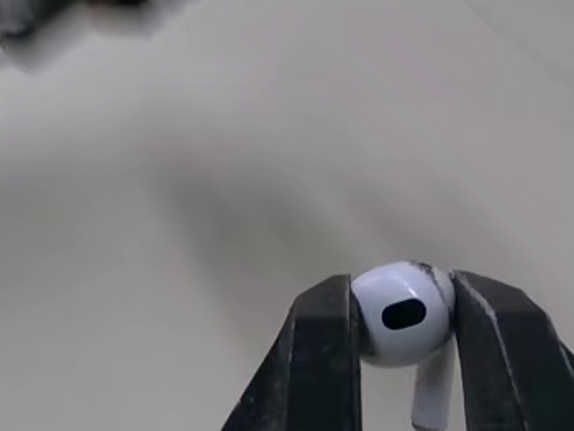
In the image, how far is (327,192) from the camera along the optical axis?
34.2 cm

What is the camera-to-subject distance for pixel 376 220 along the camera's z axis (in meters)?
0.322

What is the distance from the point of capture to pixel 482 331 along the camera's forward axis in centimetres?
7.8

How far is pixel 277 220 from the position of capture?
0.335 m

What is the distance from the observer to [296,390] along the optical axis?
0.069 meters

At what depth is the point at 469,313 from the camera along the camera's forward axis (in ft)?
0.281

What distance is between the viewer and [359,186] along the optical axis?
341mm
